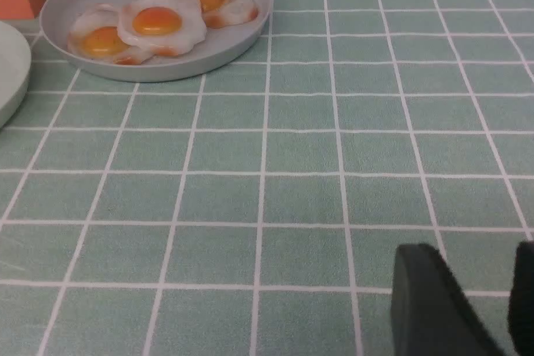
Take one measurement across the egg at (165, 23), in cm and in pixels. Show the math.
Actual span ~ 7.0 cm
Opposite edges: (118, 34), (201, 16)
Span in pixels = sqrt((201 - 118)**2 + (34 - 16)**2) = 85 px
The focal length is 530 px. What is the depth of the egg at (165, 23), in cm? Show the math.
Distance from the camera = focal length * actual span / span in pixels = 530 * 7.0 / 85 = 43.6 cm
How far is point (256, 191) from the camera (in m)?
0.310
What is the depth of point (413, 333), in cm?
8.4
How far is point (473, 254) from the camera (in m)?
0.274
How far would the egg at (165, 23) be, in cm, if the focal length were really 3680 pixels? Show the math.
Distance from the camera = focal length * actual span / span in pixels = 3680 * 7.0 / 85 = 303.1 cm
